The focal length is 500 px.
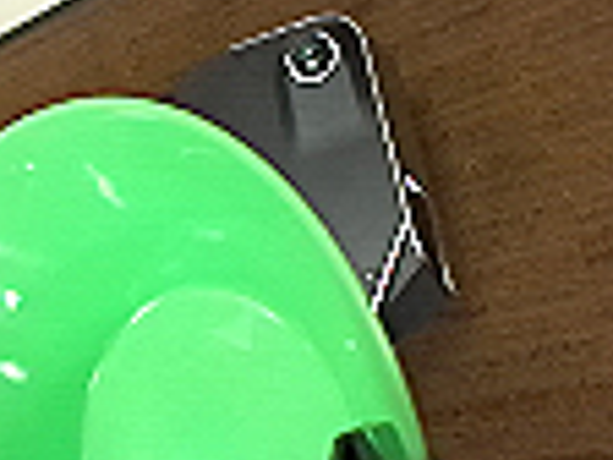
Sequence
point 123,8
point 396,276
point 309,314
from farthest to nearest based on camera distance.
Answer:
point 123,8 > point 396,276 > point 309,314

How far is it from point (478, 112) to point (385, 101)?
0.308m

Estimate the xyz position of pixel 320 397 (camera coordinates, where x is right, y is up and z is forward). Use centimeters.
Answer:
(0.5, -5.7, 16.8)

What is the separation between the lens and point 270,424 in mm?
171

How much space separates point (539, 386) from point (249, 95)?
544mm

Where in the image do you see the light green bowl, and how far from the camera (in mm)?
(112, 320), 192 mm

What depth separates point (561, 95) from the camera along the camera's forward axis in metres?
0.708

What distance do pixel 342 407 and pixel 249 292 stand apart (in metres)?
0.052

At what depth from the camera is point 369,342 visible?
0.421 ft

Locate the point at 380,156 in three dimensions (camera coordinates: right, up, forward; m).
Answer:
(0.071, 0.072, 0.482)

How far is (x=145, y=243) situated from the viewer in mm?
185

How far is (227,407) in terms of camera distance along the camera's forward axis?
177 mm

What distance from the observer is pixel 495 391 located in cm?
70.7

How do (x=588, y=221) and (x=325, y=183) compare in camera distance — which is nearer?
(x=325, y=183)

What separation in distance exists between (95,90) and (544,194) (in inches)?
34.47

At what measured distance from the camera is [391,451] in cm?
11.2

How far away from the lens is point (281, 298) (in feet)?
0.562

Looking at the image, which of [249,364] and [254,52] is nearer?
[249,364]
